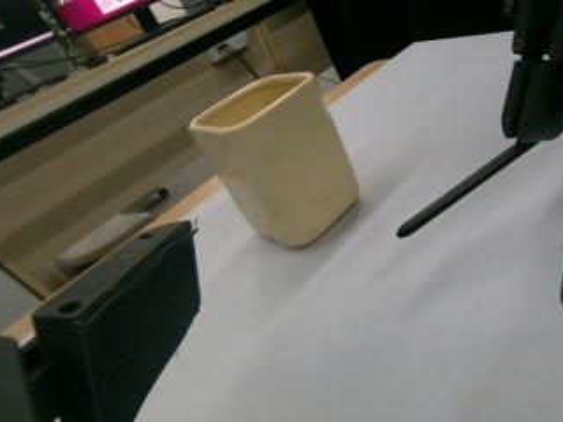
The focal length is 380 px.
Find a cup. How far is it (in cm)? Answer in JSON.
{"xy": [277, 159], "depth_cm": 25.1}
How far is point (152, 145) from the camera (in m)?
1.36
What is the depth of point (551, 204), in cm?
24.1
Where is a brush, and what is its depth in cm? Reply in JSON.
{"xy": [482, 171], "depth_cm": 21.0}
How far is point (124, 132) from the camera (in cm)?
128.7
